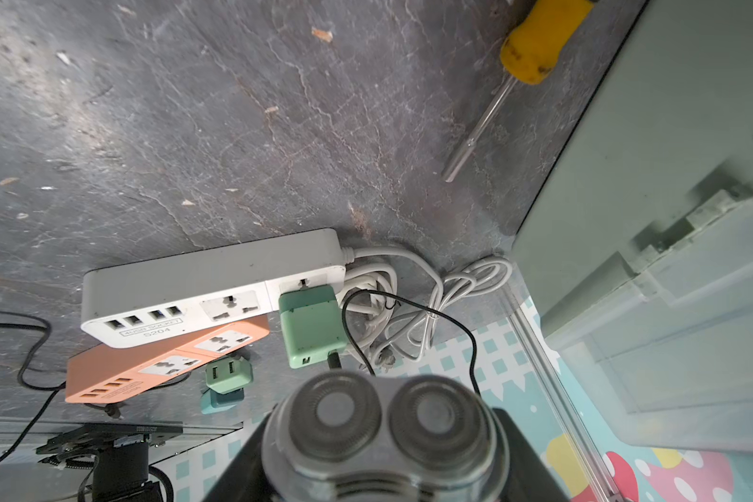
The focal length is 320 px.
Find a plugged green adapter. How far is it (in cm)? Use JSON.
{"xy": [310, 312], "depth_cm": 22.8}
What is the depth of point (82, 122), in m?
0.127
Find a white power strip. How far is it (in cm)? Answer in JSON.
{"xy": [148, 301], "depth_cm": 19.1}
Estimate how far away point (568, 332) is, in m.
0.297
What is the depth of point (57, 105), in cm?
11.9
